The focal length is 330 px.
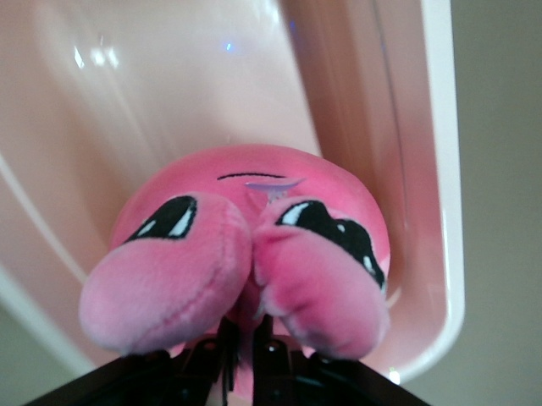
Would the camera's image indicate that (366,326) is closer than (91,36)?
Yes

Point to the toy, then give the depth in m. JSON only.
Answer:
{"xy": [246, 245], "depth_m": 0.123}

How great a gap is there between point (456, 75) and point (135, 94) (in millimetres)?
264

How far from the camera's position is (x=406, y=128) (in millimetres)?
195

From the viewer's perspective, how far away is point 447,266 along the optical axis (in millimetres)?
196

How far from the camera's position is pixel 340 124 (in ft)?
0.893

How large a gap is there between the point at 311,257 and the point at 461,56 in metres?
0.255

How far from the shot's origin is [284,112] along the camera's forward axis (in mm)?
270

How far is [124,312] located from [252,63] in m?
0.209

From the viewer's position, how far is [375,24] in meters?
0.220

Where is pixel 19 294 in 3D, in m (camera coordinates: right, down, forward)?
(-0.145, 0.052, 0.186)

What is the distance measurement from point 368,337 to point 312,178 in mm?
85

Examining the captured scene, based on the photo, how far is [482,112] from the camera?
0.968ft

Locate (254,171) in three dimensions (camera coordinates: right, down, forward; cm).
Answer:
(-1.0, -1.7, 17.0)

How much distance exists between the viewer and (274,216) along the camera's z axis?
0.128m

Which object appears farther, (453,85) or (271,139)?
(271,139)

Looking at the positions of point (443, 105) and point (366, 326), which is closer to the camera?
point (366, 326)

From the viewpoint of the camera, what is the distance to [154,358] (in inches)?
4.25
